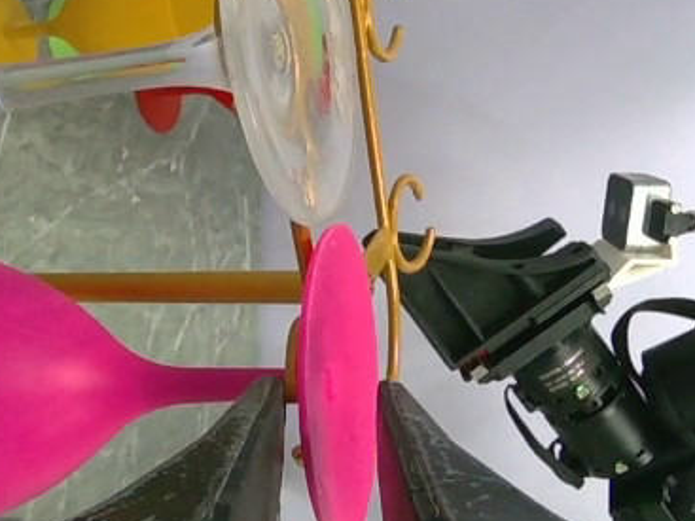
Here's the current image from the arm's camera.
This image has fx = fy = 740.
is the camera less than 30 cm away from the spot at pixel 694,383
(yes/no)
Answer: No
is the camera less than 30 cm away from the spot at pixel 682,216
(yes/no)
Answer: No
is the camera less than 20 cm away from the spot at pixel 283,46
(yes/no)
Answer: Yes
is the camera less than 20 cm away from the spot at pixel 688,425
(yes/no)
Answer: No
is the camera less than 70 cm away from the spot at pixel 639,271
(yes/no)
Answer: Yes
